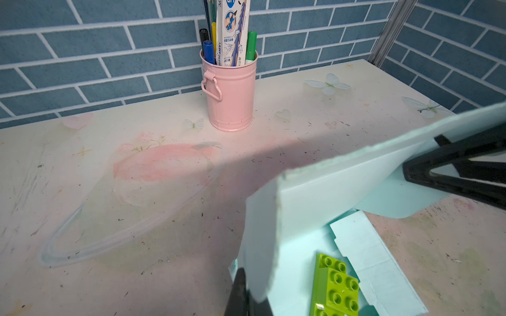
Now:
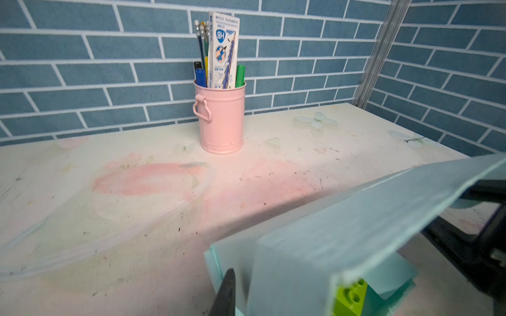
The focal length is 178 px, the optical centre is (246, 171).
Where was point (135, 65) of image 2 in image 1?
[130, 28]
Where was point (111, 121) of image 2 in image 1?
[112, 94]
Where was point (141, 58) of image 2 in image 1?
[135, 19]
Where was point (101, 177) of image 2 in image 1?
[118, 161]
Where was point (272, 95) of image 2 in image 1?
[282, 54]
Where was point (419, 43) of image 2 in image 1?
out of view
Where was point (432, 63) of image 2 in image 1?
[469, 13]
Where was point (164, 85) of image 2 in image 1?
[164, 51]
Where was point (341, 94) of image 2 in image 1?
[358, 49]
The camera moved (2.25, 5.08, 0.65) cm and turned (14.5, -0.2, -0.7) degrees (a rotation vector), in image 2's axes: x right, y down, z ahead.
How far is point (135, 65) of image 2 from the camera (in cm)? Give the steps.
Match in image 1: (130, 28)
Lens distortion: small, but non-square pixels can throw off triangulation
Depth ≈ 37.8 cm
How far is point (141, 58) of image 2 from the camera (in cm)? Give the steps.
Match in image 1: (135, 19)
Lens distortion: small, but non-square pixels can throw off triangulation
Depth ≈ 37.6 cm
